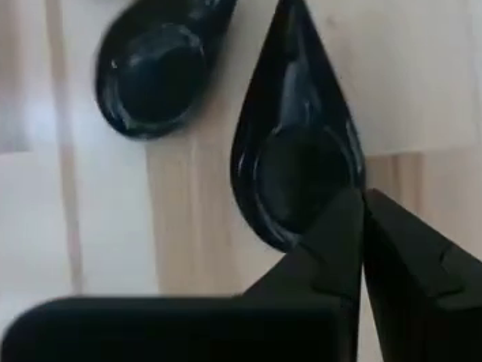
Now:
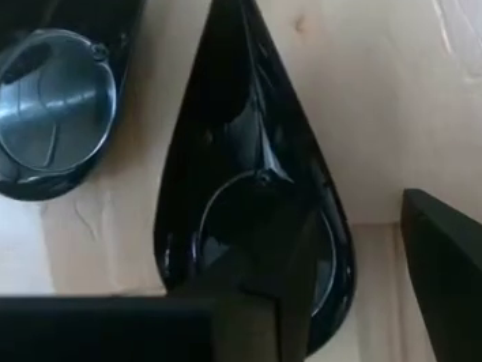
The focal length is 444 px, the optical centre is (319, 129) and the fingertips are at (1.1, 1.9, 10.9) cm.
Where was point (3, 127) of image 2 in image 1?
[128, 91]
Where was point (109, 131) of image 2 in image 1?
[199, 94]
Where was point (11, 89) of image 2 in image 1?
[137, 64]
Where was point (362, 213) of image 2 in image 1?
[372, 145]
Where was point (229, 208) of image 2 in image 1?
[282, 151]
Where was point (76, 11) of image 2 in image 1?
[186, 15]
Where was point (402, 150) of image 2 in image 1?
[400, 101]
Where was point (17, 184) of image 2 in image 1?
[133, 129]
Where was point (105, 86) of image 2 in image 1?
[199, 63]
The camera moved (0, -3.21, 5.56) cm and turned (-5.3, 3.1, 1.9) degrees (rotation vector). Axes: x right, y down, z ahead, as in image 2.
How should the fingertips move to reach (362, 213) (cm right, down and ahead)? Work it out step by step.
Same point in image 1: (372, 145)
Lens distortion: small
Corrected for the turn = (372, 145) rotated by (5.3, -3.1, -1.9) degrees = (348, 103)
Disparity in y = 103 - 213 = -110 px
Pixels from centre = 103 - 129 = -26 px
Depth = (focal length * move down - pixels from centre * move ahead) / disparity = (444 * (-3.21) - (-26) * 5.56) / (-110) = (-1425.24 - (-144.56)) / (-110) = -1280.68 / (-110) = 11.6 cm
Right of the camera = (x - centre x) * depth / focal length = (362 - 319) * 11.6 / 444 = 1.1 cm
Down from the camera = (y - centre y) * depth / focal length = (213 - 129) * 11.6 / 444 = 2.2 cm
Offset = (right, down, depth) - fingertips = (1.1, 2.2, 11.6) - (1.1, 1.9, 10.9) = (0.0, 0.3, 0.7) cm
Would closing now pinch that exact spot? maybe
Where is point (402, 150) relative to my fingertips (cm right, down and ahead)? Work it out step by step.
Same point in image 1: (400, 101)
Lens distortion: small
Corrected for the turn = (400, 101) rotated by (5.3, -3.1, -1.9) degrees = (374, 58)
Disparity in y = 58 - 150 = -92 px
Pixels from centre = 58 - 129 = -71 px
Depth = (focal length * move down - pixels from centre * move ahead) / disparity = (444 * (-3.21) - (-71) * 5.56) / (-92) = (-1425.24 - (-394.76)) / (-92) = -1030.48 / (-92) = 11.2 cm
Right of the camera = (x - centre x) * depth / focal length = (402 - 319) * 11.2 / 444 = 2.1 cm
Down from the camera = (y - centre y) * depth / focal length = (150 - 129) * 11.2 / 444 = 0.5 cm
Offset = (right, down, depth) - fingertips = (2.1, 0.5, 11.2) - (1.1, 1.9, 10.9) = (1.0, -1.4, 0.3) cm
Would closing now pinch that exact spot? maybe
